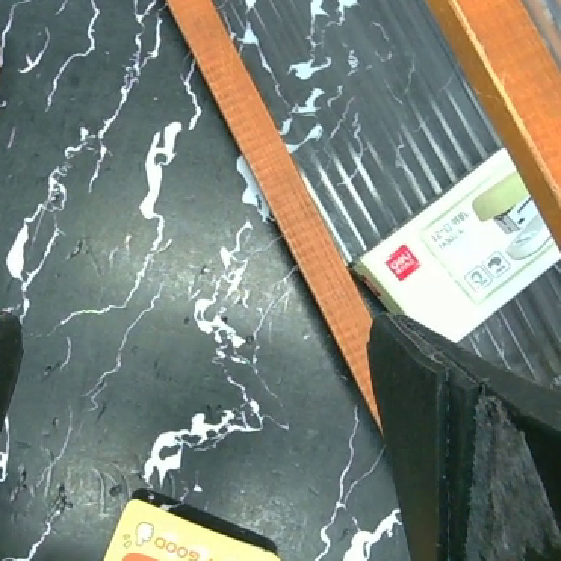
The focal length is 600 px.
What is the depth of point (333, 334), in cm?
27.9
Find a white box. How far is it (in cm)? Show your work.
Location: (478, 244)
Edges: (427, 208), (502, 305)
Apparent span = sqrt((502 - 427)^2 + (305 - 208)^2) = 123 px
True span ≈ 5.3 cm
Distance = focal length * true span / apparent span = 600 * 5.3 / 123 = 25.9 cm
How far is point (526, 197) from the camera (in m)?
0.26
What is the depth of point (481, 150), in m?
0.31
